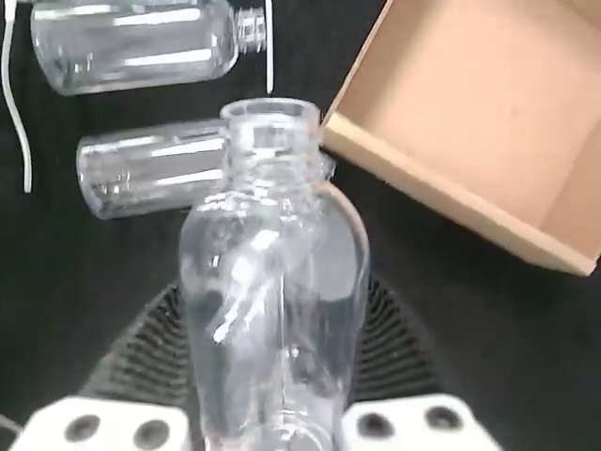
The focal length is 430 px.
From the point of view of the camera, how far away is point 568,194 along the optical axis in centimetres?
25.4

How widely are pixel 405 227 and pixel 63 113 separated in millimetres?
208

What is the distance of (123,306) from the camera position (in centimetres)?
24.8

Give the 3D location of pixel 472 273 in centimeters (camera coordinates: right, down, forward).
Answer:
(10.9, 3.3, 26.3)

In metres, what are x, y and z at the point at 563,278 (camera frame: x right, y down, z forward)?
(0.168, 0.036, 0.268)

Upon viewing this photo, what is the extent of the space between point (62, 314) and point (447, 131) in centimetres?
24.9

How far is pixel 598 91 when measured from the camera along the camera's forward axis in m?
0.261

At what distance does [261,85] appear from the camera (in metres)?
0.248

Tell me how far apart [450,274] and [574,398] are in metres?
0.115

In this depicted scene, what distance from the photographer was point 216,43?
0.224 meters

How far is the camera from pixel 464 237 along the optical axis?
26.2 centimetres

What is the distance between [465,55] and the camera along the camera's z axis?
0.255 meters

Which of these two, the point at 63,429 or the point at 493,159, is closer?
the point at 63,429

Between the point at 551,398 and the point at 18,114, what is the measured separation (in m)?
0.362

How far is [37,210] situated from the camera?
0.243m

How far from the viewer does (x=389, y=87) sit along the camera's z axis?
25.2 centimetres

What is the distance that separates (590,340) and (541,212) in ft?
0.294

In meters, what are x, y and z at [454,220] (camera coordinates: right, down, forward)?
(0.096, 0.000, 0.256)

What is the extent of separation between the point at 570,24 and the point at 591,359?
0.209m

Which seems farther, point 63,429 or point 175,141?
point 175,141
